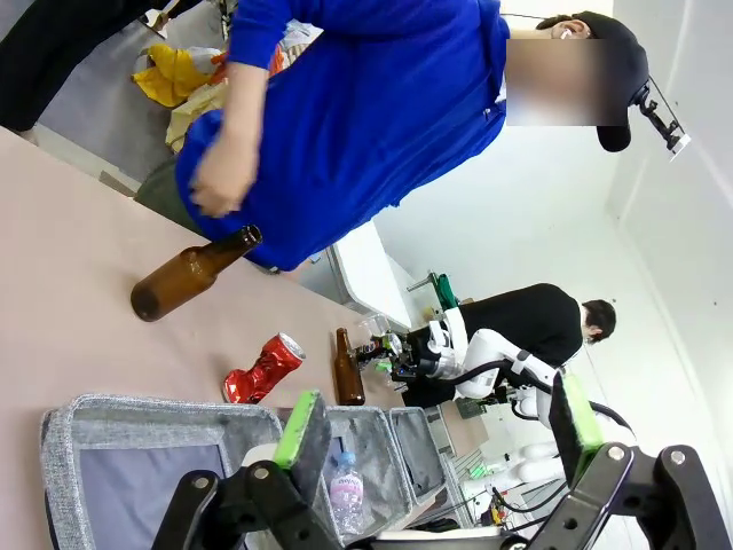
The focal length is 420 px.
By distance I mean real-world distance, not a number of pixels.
The distance separating the spot at (420,439) and the spot at (523,262) is roughly 2.99m.
The z-distance from the camera to the spot at (553,196) is 3.19m.
The range from the camera to the spot at (523,262) is 3.66m.
In camera coordinates, the spot at (560,229) has a depth of 3.55m.
Looking through the camera, the spot at (209,220) is about 0.72m away.
The camera sees the spot at (420,439) at a depth of 1.04m.
